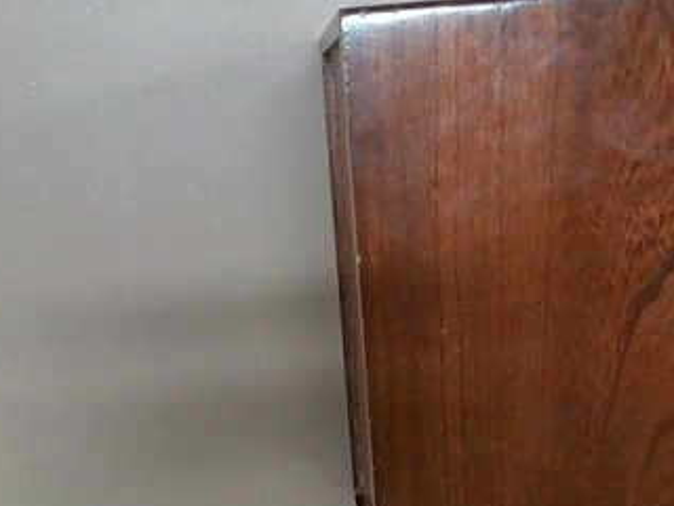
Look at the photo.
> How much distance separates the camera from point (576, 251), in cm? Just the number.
38.8
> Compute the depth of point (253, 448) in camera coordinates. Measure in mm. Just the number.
614
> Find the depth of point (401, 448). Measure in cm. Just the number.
40.0
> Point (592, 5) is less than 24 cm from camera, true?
No
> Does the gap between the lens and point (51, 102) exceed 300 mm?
Yes
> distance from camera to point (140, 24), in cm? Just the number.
55.0
